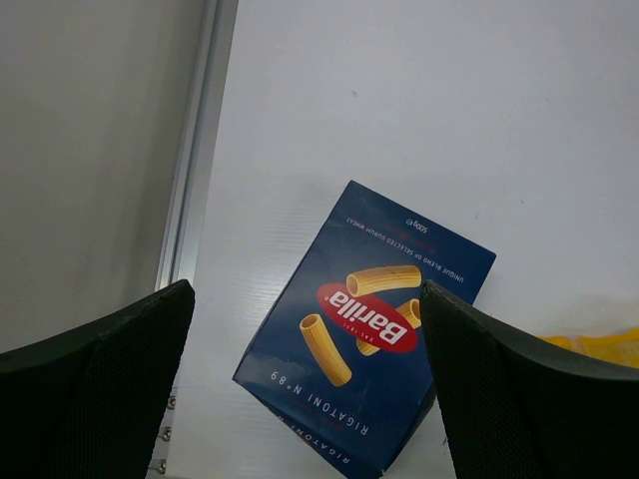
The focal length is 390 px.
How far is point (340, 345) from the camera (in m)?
0.309
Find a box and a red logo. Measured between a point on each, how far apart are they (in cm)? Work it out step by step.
Box: at (335, 359), depth: about 30.7 cm
Red logo: at (364, 316), depth: about 31.1 cm
Gap across the image: about 4.0 cm
Depth gap = 31.1 - 30.7 = 0.4 cm
Distance = sqrt(gap across the image^2 + depth gap^2) = sqrt(4.0^2 + 0.4^2) = 4.0 cm
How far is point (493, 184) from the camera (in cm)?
40.8
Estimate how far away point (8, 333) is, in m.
0.348
